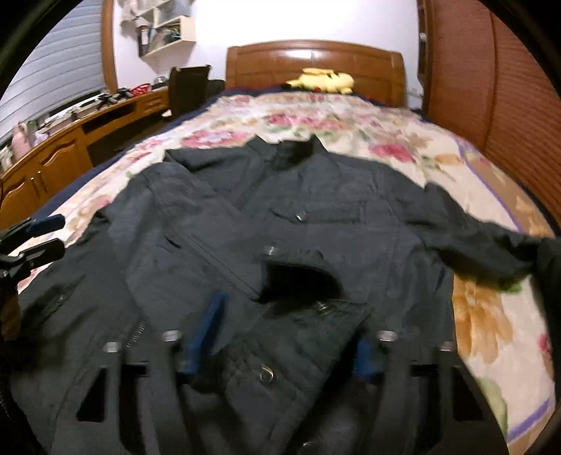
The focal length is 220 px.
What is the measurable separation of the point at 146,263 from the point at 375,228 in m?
0.27

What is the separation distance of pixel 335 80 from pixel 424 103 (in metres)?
0.60

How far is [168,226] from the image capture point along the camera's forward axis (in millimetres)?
274

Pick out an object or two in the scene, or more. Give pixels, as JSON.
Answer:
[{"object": "wooden desk", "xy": [70, 147]}]

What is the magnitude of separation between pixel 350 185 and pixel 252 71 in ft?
5.22

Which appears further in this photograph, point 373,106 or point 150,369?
point 373,106

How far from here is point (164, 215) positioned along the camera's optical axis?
29.4cm

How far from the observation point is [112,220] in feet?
0.95

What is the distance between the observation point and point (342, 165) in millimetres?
392

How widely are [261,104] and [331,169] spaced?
3.190 ft

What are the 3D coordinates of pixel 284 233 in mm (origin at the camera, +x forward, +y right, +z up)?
(256, 4, 7)

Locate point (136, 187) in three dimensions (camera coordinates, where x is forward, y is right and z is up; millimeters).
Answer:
(347, -267, 97)

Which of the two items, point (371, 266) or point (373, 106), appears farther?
point (373, 106)

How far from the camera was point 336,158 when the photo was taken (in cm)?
41.4

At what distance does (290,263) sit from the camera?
0.13 metres

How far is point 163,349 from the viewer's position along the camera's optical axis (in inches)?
2.63

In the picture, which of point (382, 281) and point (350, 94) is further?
point (350, 94)

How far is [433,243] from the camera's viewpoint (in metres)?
0.21
